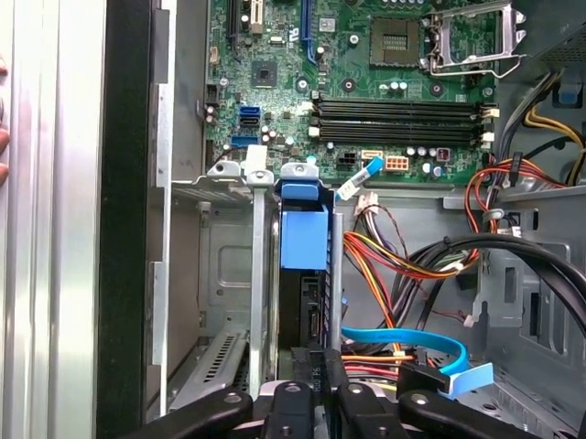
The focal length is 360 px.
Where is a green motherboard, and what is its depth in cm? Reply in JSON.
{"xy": [332, 66], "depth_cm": 30.7}
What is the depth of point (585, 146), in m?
0.261
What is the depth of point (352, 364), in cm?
16.5
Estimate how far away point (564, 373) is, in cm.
22.6
